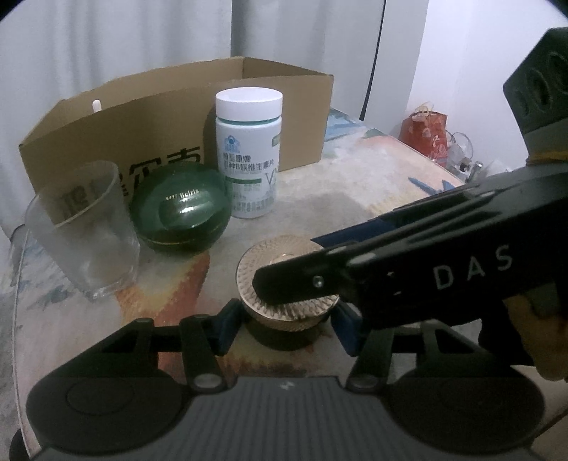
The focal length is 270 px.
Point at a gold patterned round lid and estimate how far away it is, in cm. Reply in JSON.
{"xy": [300, 316], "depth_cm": 12.7}
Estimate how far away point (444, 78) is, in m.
1.098
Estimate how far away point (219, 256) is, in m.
0.207
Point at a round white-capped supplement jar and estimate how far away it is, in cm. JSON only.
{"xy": [249, 120], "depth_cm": 17.6}
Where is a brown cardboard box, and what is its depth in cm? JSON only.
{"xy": [156, 117], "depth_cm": 18.0}
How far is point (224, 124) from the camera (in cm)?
18.2
